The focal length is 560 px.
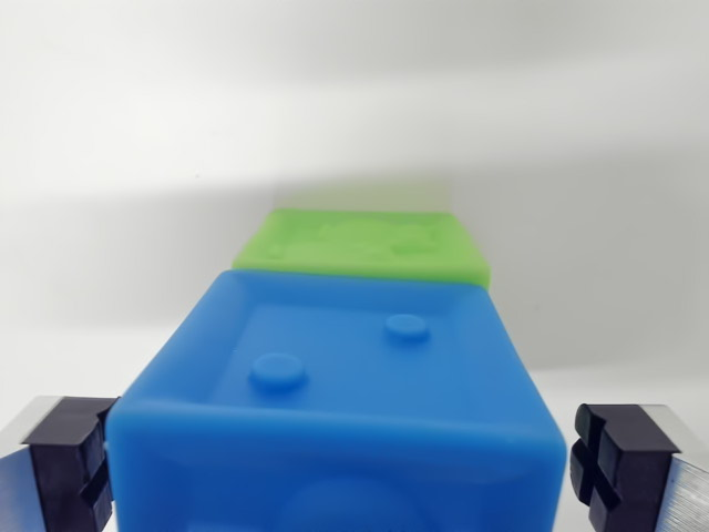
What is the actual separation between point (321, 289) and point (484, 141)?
0.077 m

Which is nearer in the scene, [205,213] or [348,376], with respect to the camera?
[348,376]

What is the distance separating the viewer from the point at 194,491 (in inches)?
2.79

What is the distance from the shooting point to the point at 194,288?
173 millimetres

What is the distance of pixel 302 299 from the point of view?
106 mm

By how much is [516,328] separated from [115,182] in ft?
0.420

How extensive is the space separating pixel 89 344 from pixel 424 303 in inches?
4.88

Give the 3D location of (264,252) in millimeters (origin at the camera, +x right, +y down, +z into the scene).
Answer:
(-22, -3, 125)

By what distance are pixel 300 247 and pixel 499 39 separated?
3.11 inches

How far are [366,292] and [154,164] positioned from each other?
0.088 meters

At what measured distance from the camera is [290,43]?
0.152 metres

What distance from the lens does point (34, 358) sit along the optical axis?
181 mm

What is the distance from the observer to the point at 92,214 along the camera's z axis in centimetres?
16.7

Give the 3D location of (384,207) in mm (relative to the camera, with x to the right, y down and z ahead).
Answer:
(6, -18, 165)

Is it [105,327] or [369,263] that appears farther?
[105,327]

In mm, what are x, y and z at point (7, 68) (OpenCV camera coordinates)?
(-98, -55, 155)

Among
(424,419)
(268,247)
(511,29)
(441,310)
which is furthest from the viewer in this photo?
(511,29)

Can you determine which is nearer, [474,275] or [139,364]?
[474,275]

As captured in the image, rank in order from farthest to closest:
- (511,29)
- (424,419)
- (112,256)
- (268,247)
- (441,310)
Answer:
(112,256)
(511,29)
(268,247)
(441,310)
(424,419)

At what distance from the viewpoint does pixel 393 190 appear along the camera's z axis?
0.163 meters

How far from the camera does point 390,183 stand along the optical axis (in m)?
0.163

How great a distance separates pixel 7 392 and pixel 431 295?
0.506 ft

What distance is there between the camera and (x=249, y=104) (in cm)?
15.7
